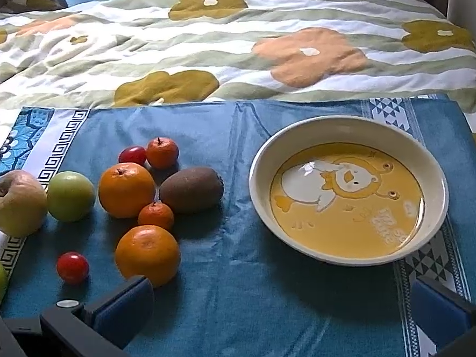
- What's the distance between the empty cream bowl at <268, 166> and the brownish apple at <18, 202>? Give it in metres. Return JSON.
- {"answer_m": 0.27}
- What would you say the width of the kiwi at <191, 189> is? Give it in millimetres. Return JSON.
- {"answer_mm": 47}
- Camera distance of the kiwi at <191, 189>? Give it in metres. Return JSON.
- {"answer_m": 0.40}
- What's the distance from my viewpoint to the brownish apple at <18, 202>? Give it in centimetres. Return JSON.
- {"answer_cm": 35}
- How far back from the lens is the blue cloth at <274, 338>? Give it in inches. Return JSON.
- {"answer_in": 13}
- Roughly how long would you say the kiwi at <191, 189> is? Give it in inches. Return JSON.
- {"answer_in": 3}
